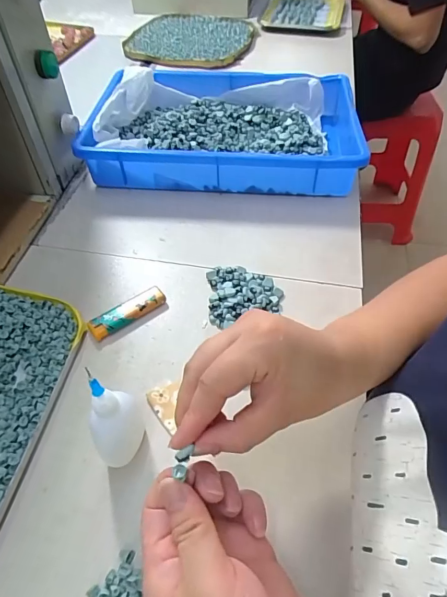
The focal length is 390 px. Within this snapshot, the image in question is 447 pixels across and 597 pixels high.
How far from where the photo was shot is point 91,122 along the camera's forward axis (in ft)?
1.720

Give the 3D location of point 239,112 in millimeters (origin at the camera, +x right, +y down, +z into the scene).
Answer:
(26, -294, 619)

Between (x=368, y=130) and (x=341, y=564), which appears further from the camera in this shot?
(x=368, y=130)

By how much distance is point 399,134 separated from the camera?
131.6 centimetres

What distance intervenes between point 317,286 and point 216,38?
73.6 centimetres

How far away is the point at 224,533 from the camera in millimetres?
227

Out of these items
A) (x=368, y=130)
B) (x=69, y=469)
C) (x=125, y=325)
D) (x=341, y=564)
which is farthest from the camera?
(x=368, y=130)

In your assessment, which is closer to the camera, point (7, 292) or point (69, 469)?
point (69, 469)

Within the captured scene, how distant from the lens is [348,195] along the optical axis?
0.514 m

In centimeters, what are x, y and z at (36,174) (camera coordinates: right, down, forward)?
(-23.2, -15.4, 48.8)

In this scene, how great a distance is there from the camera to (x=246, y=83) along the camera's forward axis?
2.047ft

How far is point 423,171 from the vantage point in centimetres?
143.5

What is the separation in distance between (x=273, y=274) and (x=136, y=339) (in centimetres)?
16.3

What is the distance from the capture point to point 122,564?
0.260m

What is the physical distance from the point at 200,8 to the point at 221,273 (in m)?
1.004

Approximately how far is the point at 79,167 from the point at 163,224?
6.83 inches

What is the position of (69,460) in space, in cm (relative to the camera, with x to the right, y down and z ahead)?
(-12.0, 12.7, 30.7)

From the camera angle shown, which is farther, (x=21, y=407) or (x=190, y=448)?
(x=21, y=407)

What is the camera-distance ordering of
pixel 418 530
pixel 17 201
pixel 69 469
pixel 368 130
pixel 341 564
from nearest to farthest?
1. pixel 418 530
2. pixel 341 564
3. pixel 69 469
4. pixel 17 201
5. pixel 368 130

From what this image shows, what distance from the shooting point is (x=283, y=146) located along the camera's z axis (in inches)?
21.31

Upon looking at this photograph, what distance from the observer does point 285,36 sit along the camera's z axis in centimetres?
91.8

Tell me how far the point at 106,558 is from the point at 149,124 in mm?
549

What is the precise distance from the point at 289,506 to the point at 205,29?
0.999 metres
